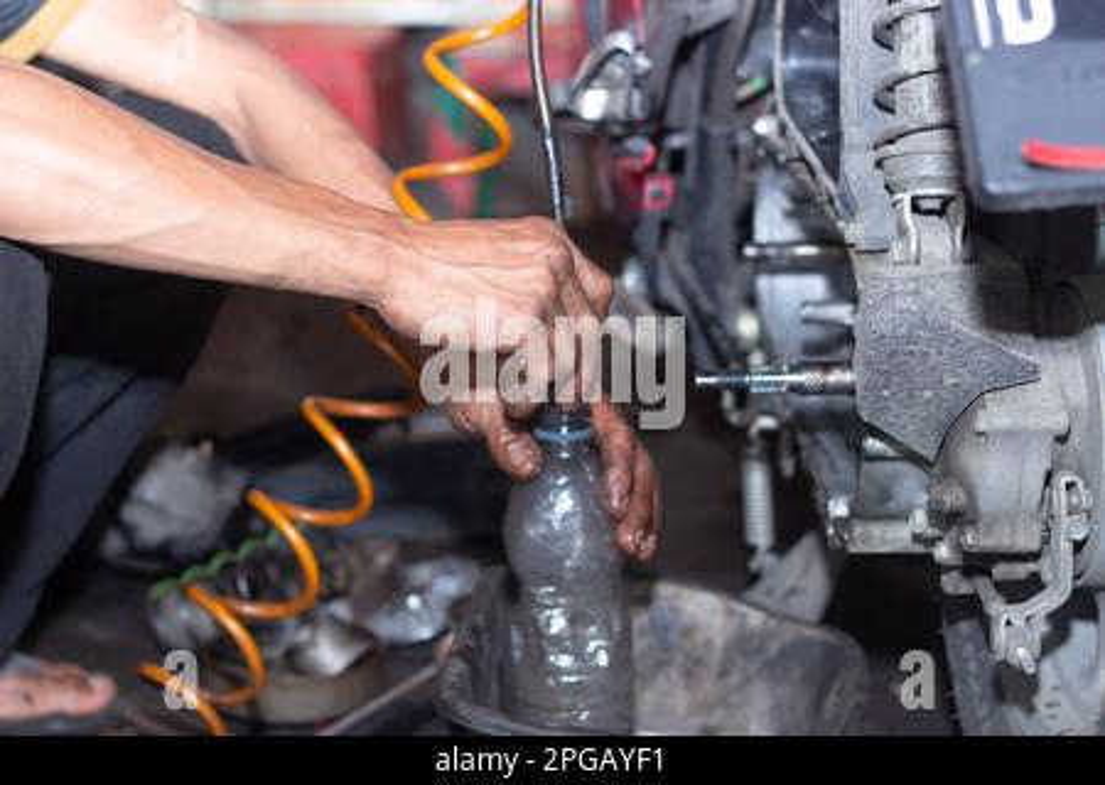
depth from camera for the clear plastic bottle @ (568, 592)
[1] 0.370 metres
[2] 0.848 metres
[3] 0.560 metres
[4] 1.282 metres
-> [4] 1.282 metres
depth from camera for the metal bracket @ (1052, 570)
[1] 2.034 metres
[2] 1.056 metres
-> [2] 1.056 metres
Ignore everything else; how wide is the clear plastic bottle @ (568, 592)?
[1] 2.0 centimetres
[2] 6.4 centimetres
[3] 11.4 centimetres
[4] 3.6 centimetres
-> [2] 6.4 centimetres
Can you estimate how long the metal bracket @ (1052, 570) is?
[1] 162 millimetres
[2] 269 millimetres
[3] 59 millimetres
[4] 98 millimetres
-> [4] 98 millimetres
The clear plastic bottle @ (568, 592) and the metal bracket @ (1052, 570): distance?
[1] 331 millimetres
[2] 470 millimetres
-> [1] 331 millimetres
